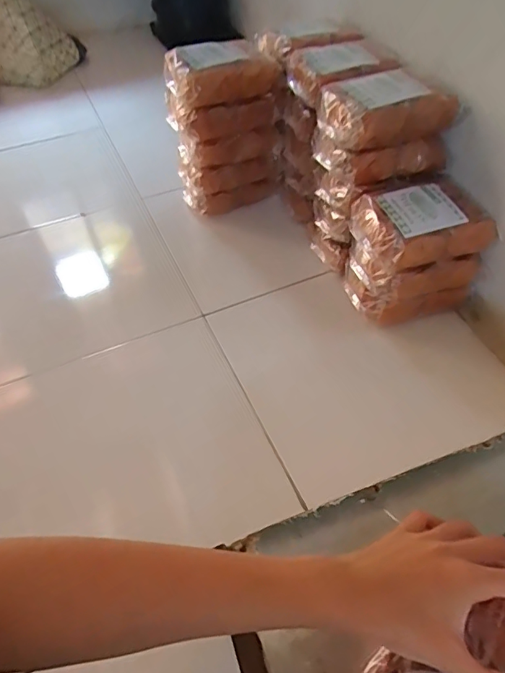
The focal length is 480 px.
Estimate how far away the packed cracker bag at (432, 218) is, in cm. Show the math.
Edges: (352, 236), (480, 205)
Actual size ≈ 19.7 cm
Apparent size = √((480 - 352)² + (236 - 205)²) = 132 px
Depth = focal length · actual size / apparent size = 480 · 19.7 / 132 = 71.6 cm
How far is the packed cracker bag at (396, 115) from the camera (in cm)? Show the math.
Edges: (318, 127), (456, 97)
Actual size ≈ 21.0 cm
Apparent size = √((456 - 318)² + (127 - 97)²) = 141 px
Depth = focal length · actual size / apparent size = 480 · 21.0 / 141 = 71.5 cm
